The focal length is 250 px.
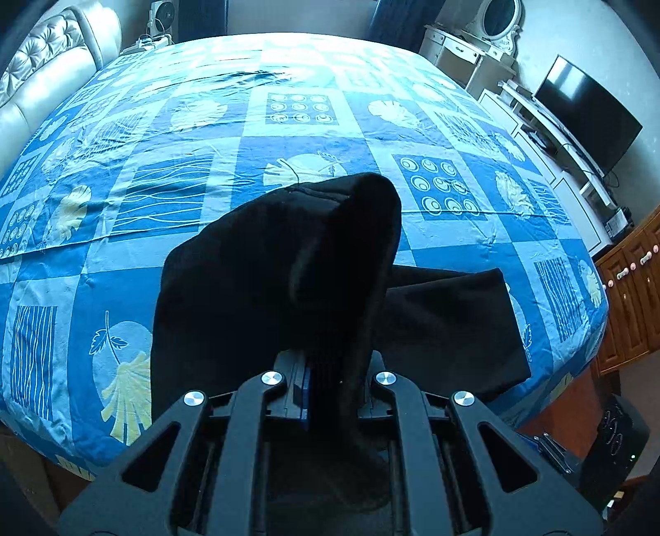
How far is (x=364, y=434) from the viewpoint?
65 mm

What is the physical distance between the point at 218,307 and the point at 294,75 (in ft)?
2.33

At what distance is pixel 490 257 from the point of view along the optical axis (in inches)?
13.61

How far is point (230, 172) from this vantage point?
34.0 centimetres

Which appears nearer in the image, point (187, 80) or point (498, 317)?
point (498, 317)

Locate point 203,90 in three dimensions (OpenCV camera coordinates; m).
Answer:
(-0.320, -0.445, 0.472)

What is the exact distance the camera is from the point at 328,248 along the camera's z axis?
3.74 inches

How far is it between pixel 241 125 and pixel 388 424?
19.60 inches

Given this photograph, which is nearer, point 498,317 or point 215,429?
point 215,429

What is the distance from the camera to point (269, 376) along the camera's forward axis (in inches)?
2.92

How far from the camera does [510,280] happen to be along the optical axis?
13.08 inches

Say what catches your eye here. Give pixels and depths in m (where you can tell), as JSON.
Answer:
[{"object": "padded headboard", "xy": [45, 78]}, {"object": "pants", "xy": [289, 268]}, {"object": "white dresser", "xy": [466, 54]}, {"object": "blue patterned cover", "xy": [289, 124], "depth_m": 0.425}, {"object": "wooden cabinet", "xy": [631, 297]}, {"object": "TV", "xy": [586, 111]}]

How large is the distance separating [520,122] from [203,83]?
194.5cm

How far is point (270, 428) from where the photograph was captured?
0.207 ft

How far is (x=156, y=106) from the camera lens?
0.42 meters

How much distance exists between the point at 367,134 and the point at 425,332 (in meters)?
0.38

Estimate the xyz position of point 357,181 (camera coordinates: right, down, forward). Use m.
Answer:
(0.011, -0.033, 0.096)

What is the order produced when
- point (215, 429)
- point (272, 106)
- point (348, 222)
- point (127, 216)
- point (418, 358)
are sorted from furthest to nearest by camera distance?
point (272, 106) > point (127, 216) > point (418, 358) > point (348, 222) > point (215, 429)
